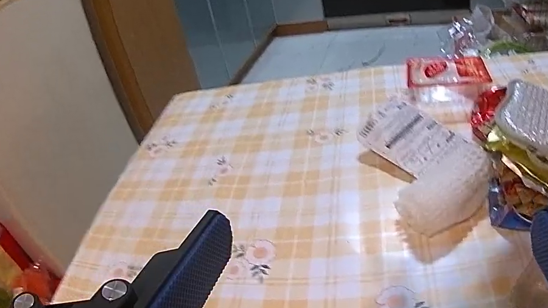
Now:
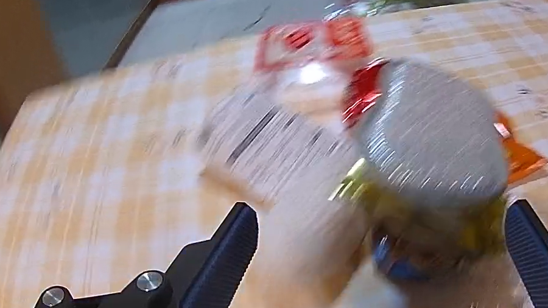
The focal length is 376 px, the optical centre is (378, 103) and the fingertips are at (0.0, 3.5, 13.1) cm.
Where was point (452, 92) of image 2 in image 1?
out of view
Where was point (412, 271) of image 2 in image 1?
[518, 223]
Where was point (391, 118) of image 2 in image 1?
[514, 108]
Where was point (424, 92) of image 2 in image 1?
[534, 97]
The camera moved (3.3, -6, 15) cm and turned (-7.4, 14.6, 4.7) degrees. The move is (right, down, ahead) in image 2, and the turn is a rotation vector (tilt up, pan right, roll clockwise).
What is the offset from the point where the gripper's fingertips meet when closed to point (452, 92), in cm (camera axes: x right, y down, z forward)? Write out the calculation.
Same point in image 1: out of view, so can't triangulate
Depth by eye ~ 27.5 cm
Right of the camera = (x - centre x) * depth / focal length = (452 - 378) * 27.5 / 376 = 5.4 cm
Down from the camera = (y - centre y) * depth / focal length = (92 - 103) * 27.5 / 376 = -0.8 cm
From the fingertips = (right, down, depth) - fingertips = (5.4, -0.8, 27.5) - (0.0, 3.5, 13.1) = (5.4, -4.3, 14.4) cm
Between the fingers? no
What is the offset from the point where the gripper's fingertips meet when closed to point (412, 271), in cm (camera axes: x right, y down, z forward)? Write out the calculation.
Same point in image 1: (518, 223)
Lens distortion: significant, but it mostly cancels in the depth
Without the rotation = (518, 223) rotated by (7.4, -14.6, -4.7) degrees = (420, 159)
Disparity in y = 159 - 271 = -112 px
Pixels from centre = 159 - 103 = 56 px
Depth = (focal length * move down - pixels from centre * move ahead) / disparity = (376 * (-6) - 56 * 15) / (-112) = (-2256 - 840) / (-112) = -3096 / (-112) = 27.6 cm
Right of the camera ~ 2.7 cm
Down from the camera ~ 13.4 cm
From the fingertips = (right, down, depth) - fingertips = (2.7, 13.4, 27.6) - (0.0, 3.5, 13.1) = (2.7, 9.9, 14.5) cm
Between the fingers? no
